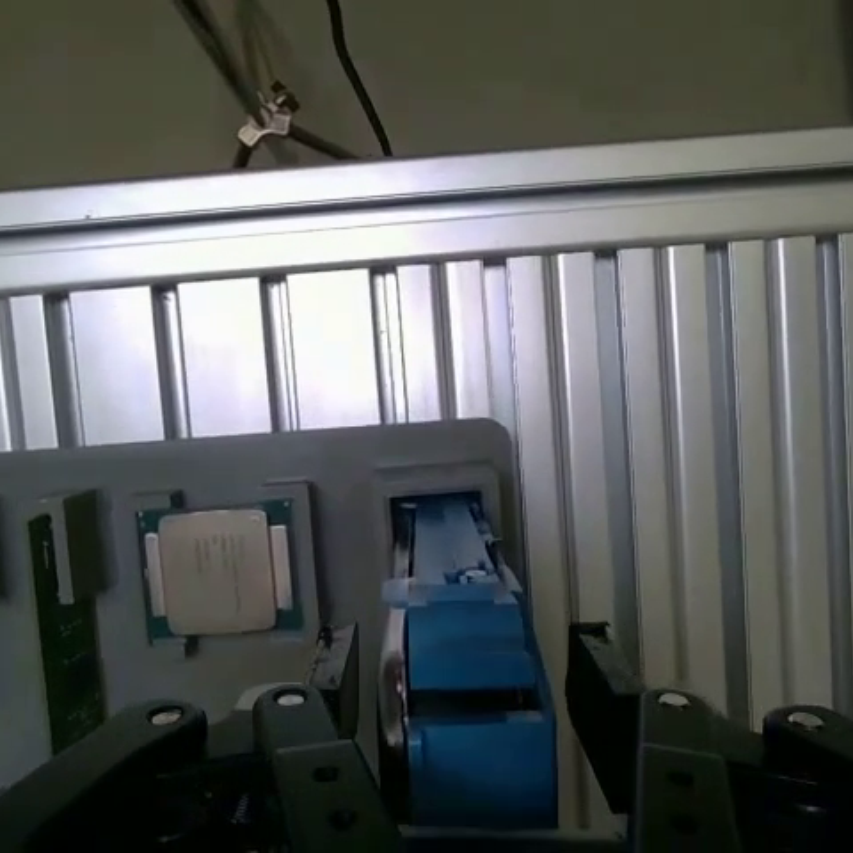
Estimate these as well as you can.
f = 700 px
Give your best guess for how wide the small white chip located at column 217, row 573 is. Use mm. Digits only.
36
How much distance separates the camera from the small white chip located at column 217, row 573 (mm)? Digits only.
233
